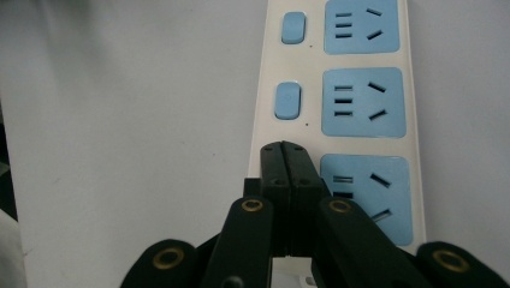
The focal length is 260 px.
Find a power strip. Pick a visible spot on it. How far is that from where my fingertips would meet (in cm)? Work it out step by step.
Where the fingertips would meet: at (275, 159), depth ≈ 11.2 cm
Power strip: at (334, 99), depth ≈ 11.8 cm
Ahead = object depth - fingertip depth = 11.8 - 11.2 = 0.6 cm
Right of the fingertips ≈ 2.7 cm
Down from the fingertips ≈ -2.7 cm
Distance = sqrt(ahead^2 + right^2 + down^2) = sqrt(0.6^2 + 2.7^2 + (-2.7)^2) = 3.9 cm
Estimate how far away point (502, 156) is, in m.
0.123
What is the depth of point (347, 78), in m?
0.120
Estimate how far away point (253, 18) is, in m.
0.180
